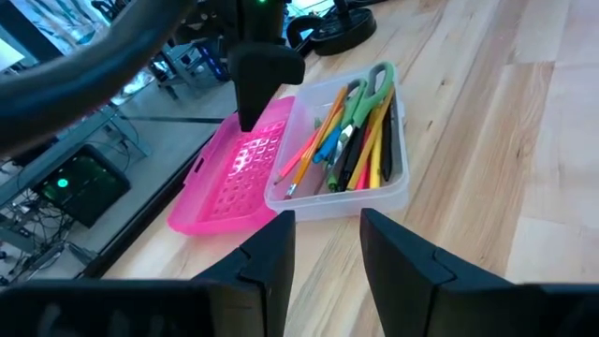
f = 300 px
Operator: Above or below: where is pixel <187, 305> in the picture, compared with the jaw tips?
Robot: below
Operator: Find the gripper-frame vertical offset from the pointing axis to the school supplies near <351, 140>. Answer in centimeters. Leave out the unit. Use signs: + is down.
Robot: 2
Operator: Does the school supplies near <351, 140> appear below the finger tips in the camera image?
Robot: no
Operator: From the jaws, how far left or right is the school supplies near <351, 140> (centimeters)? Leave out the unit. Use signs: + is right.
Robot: 4
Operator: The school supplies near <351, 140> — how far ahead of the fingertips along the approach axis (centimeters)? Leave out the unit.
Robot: 21
